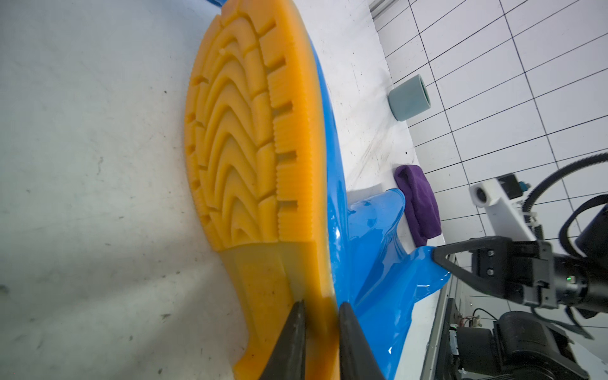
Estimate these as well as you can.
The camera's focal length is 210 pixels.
(1) What is the true 3D distance from pixel (112,216) to pixel (78,53)?
Solution: 2.6 inches
(2) What distance is pixel (78,53) from the camera at?
Solution: 3.5 inches
(3) Depth of pixel (445,85) from the viewer?
Solution: 23.3 inches
(4) nearer the camera? pixel (106,71) or pixel (553,114)
Solution: Pixel (106,71)
(5) So how far away from us is pixel (145,53) in this picture?
Solution: 4.2 inches
